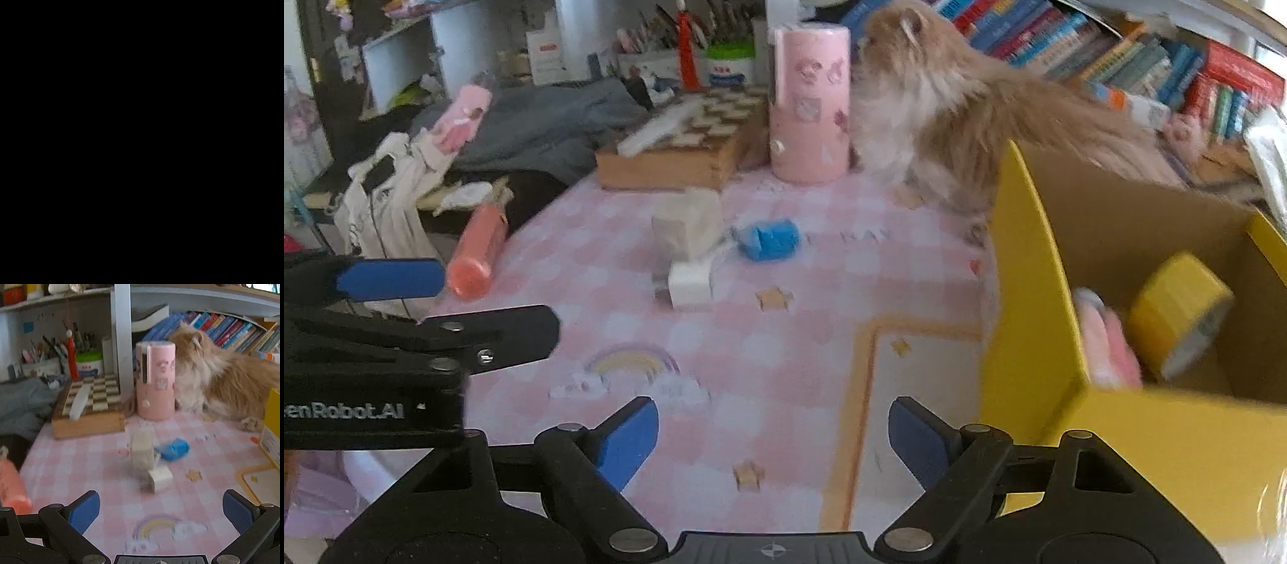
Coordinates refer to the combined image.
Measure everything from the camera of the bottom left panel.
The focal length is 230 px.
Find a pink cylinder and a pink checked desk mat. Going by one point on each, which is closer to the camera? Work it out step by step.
Pink cylinder: at (156, 379), depth ≈ 44.6 cm
Pink checked desk mat: at (99, 471), depth ≈ 34.7 cm
Compare the depths: 34.7 < 44.6
Answer: pink checked desk mat
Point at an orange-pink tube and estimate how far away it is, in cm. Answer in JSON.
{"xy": [9, 484], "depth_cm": 25.7}
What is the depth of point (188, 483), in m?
0.329
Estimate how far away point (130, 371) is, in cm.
59.4
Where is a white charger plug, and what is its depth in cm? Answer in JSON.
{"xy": [157, 480], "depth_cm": 29.8}
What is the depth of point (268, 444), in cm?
37.4
